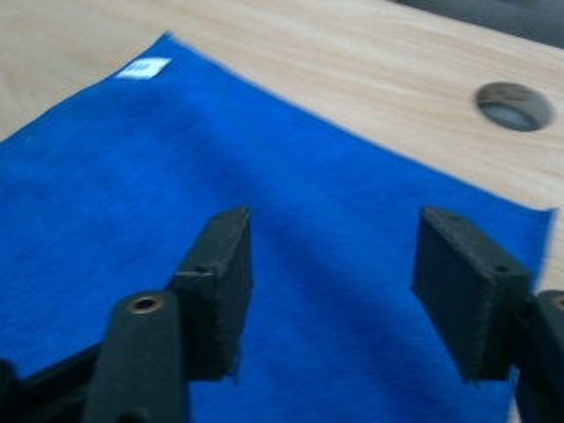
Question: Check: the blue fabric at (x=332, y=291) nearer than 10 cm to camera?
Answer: no

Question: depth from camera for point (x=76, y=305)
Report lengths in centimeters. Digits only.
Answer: 17.7

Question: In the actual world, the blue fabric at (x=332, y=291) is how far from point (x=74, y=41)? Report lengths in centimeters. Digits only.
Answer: 28.8

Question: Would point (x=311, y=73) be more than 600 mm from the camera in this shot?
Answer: no

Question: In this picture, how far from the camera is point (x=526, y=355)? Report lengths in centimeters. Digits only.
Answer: 6.5

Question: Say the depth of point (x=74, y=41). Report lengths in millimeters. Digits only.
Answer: 310

